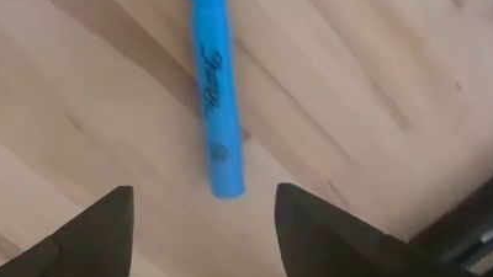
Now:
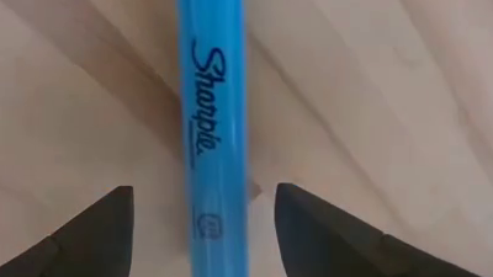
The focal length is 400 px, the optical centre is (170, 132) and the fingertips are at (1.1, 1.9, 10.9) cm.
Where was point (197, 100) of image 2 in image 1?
[207, 80]
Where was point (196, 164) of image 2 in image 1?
[209, 117]
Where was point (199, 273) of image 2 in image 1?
[215, 184]
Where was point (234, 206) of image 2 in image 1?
[234, 141]
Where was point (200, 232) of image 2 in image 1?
[215, 158]
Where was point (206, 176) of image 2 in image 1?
[215, 124]
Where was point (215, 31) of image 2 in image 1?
[214, 42]
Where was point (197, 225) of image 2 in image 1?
[213, 154]
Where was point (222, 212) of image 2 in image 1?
[227, 144]
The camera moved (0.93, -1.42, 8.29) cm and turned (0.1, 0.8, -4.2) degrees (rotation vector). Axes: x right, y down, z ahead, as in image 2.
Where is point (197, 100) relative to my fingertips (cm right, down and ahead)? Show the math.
In image 1: (207, 80)
Lens distortion: small
Without the rotation = (207, 80) rotated by (-0.1, -0.8, 4.2) degrees = (205, 83)
Shift in y = 83 - 100 = -17 px
Pixels from centre = 83 - 132 = -49 px
Depth = (focal length * move down - pixels from centre * move ahead) / shift = (400 * (-1.42) - (-49) * 8.29) / (-17) = (-568 - (-406.21)) / (-17) = -161.79 / (-17) = 9.5 cm
Right of the camera = (x - centre x) * depth / focal length = (197 - 170) * 9.5 / 400 = 0.6 cm
Down from the camera = (y - centre y) * depth / focal length = (100 - 132) * 9.5 / 400 = -0.8 cm
From the fingertips = (right, down, depth) - fingertips = (0.6, -0.8, 9.5) - (1.1, 1.9, 10.9) = (-0.5, -2.7, -1.4) cm
Would the fingertips close on that exact spot? no
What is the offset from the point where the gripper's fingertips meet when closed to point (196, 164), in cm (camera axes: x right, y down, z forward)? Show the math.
In image 1: (209, 117)
Lens distortion: small
Without the rotation = (209, 117) rotated by (-0.1, -0.8, 4.2) degrees = (204, 120)
Shift in y = 120 - 164 = -44 px
Pixels from centre = 120 - 132 = -12 px
Depth = (focal length * move down - pixels from centre * move ahead) / shift = (400 * (-1.42) - (-12) * 8.29) / (-44) = (-568 - (-99.48)) / (-44) = -468.52 / (-44) = 10.6 cm
Right of the camera = (x - centre x) * depth / focal length = (196 - 170) * 10.6 / 400 = 0.7 cm
Down from the camera = (y - centre y) * depth / focal length = (164 - 132) * 10.6 / 400 = 0.8 cm
From the fingertips = (right, down, depth) - fingertips = (0.7, 0.8, 10.6) - (1.1, 1.9, 10.9) = (-0.4, -1.1, -0.3) cm
Would the fingertips close on that exact spot? maybe
